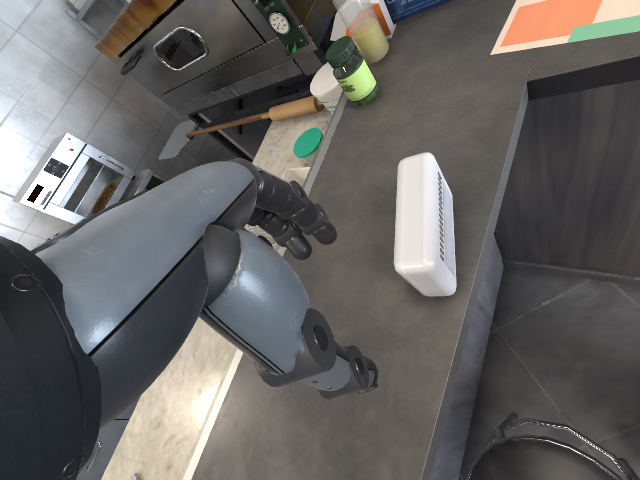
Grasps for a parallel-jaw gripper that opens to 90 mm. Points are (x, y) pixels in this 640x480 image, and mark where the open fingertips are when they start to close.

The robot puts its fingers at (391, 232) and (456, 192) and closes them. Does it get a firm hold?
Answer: Yes

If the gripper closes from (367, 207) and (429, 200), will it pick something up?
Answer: No

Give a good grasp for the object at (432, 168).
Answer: [[389, 227], [458, 210]]

